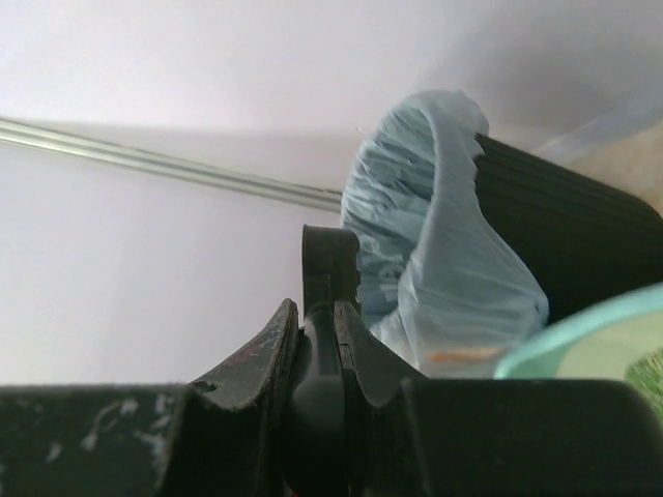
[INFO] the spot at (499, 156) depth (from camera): 0.334 meters
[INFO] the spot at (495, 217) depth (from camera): 0.305 meters
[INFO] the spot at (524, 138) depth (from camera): 0.562 meters
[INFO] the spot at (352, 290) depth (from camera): 0.184 meters
